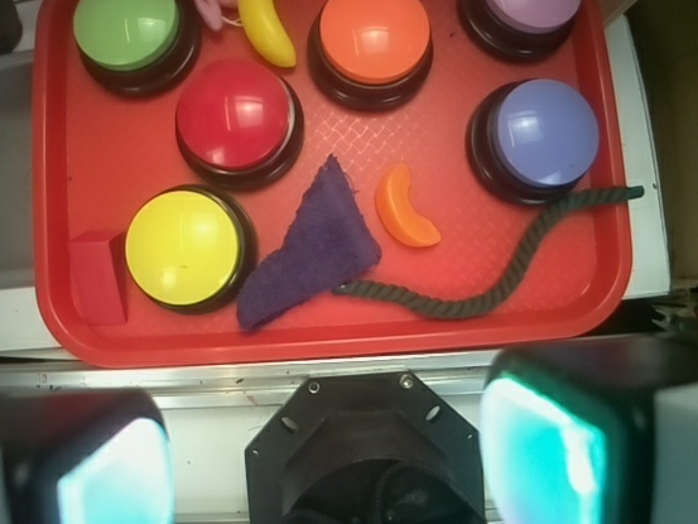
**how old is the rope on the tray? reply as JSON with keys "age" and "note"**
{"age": null, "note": "can't tell the rope's age from a photo"}

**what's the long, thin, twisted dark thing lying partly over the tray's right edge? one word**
rope

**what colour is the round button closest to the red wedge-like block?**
bright yellow

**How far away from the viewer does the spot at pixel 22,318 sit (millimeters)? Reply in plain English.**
Estimated at 298 mm.

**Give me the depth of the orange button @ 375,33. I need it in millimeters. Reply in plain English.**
Depth: 265 mm.

